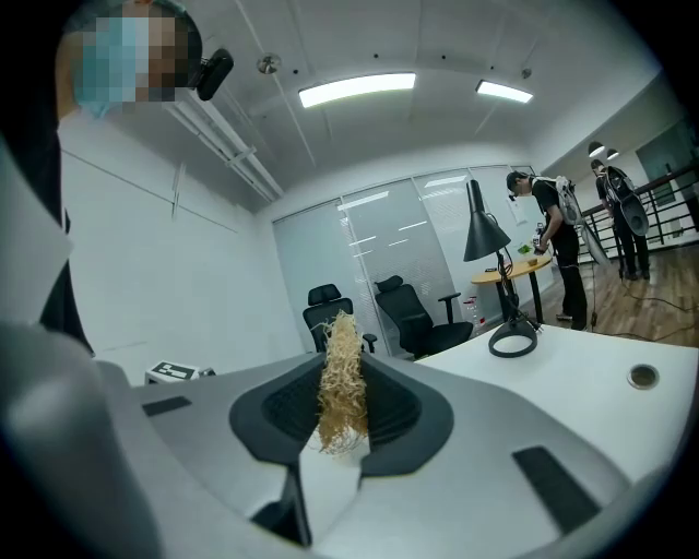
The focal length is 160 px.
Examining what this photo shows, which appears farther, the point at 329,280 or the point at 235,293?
the point at 329,280

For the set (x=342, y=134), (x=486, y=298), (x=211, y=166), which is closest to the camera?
(x=211, y=166)

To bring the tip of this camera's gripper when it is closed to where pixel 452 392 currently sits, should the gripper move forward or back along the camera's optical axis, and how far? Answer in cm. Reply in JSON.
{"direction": "back", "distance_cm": 4.7}

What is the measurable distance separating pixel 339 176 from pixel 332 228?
86.2 cm

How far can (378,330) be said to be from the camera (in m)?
2.052

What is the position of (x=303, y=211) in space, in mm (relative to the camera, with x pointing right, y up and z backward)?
(-667, 952, -2301)

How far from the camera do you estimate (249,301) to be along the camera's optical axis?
1.737 m

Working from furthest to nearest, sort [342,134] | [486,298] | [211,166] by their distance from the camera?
[342,134]
[486,298]
[211,166]

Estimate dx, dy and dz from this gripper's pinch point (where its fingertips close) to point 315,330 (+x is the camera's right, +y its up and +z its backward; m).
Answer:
(-0.329, -0.503, -1.502)

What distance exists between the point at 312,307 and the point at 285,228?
1.327m

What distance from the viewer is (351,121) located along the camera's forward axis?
2.120m

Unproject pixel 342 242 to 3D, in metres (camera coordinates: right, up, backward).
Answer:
(-0.079, 0.443, -2.203)

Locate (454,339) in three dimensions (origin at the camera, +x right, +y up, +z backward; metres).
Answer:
(0.832, -0.496, -1.110)

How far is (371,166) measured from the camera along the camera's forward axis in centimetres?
224.6

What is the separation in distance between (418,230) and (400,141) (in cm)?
164.1

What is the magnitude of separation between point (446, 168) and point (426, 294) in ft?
6.598

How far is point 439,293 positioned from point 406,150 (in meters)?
2.297

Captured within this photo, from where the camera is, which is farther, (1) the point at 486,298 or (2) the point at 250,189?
(2) the point at 250,189

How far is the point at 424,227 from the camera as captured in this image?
2.092 m

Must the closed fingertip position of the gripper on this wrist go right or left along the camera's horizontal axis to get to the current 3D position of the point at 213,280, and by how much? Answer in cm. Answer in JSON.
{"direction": "left", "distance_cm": 126.7}

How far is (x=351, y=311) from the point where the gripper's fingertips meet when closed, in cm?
160.7

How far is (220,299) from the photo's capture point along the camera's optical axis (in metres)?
1.322

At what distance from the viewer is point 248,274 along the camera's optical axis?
6.138 feet

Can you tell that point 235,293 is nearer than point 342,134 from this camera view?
Yes

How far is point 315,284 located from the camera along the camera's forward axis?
2.207m

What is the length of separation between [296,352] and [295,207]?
2085mm

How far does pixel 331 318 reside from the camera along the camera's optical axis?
1643 mm
